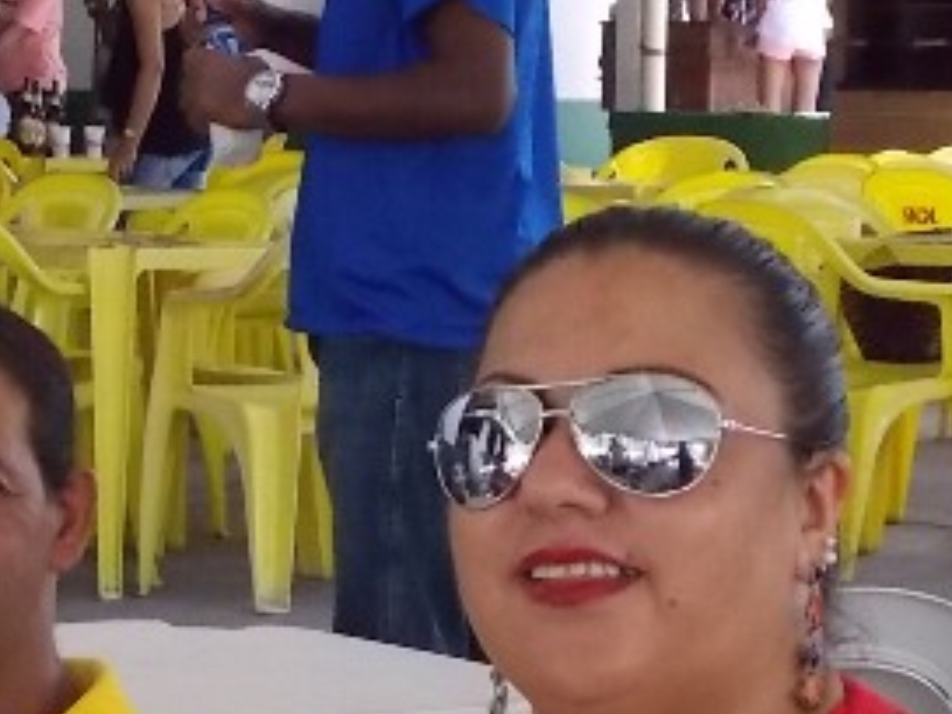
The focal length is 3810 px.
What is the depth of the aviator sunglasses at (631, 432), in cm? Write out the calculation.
Opposite edges: (432, 454), (788, 436)
Physical size ≈ 15.2 cm
Size in pixels = √((788 − 432)² + (454 − 436)²) = 356 px
Distance from the camera = focal length × physical size ÷ size in pixels = 3810 × 15.2 ÷ 356 = 162.7 cm
